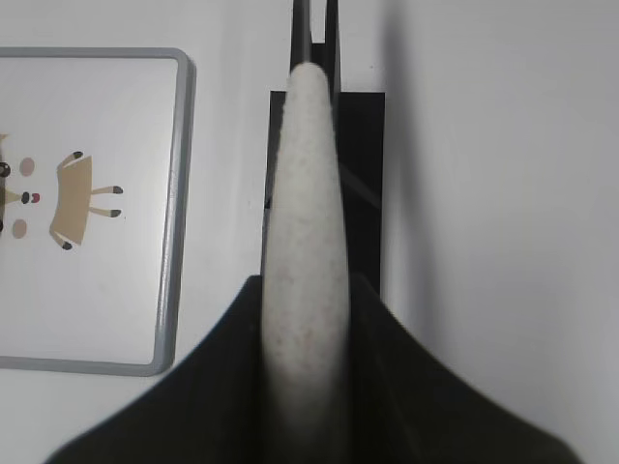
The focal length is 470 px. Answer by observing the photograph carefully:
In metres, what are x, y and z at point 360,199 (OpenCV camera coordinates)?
(0.028, -0.008, 0.274)

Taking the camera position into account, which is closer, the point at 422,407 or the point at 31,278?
the point at 422,407

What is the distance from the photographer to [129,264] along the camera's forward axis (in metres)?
0.317

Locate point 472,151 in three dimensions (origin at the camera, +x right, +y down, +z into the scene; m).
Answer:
(0.106, -0.041, 0.313)

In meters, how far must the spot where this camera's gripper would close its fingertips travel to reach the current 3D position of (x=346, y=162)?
0.204

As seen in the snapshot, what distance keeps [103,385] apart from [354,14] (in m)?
0.301

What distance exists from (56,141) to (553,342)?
0.353 meters

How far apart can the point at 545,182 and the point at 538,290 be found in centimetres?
6.9

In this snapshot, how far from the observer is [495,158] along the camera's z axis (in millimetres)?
312

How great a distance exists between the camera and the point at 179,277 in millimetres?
320

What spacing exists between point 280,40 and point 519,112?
6.66 inches

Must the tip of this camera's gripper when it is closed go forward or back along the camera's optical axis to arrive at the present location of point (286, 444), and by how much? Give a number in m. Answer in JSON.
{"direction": "back", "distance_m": 0.036}

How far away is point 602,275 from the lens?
0.979 ft

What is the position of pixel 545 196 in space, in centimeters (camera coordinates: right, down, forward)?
(15.0, -1.1, 30.6)

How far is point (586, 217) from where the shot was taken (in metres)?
0.303

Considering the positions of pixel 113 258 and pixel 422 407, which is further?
pixel 113 258

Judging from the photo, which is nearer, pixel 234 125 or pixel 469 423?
pixel 469 423

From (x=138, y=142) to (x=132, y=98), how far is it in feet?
0.106

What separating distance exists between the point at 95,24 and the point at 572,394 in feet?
1.321

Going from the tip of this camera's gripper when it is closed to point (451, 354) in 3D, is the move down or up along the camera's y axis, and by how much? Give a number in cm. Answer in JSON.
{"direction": "down", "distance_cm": 6.3}

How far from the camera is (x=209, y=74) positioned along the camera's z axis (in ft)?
1.095

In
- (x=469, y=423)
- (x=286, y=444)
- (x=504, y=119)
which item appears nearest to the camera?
(x=469, y=423)

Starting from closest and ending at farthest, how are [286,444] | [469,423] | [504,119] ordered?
[469,423] < [286,444] < [504,119]

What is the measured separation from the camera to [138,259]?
317 mm

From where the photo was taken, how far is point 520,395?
294 millimetres

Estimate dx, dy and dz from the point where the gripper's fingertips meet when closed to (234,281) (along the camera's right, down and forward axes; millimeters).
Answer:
(-50, 20, 195)

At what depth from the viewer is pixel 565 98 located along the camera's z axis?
1.025 ft
